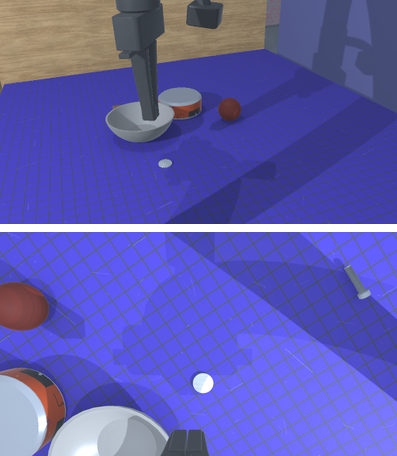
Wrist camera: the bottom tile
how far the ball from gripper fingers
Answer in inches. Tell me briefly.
6.7 inches from the fingertips.
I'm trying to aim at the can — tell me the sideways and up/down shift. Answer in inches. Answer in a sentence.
Shift it 5.6 inches left and 0.1 inches up.
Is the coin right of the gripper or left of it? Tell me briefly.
Right, judging by the image.
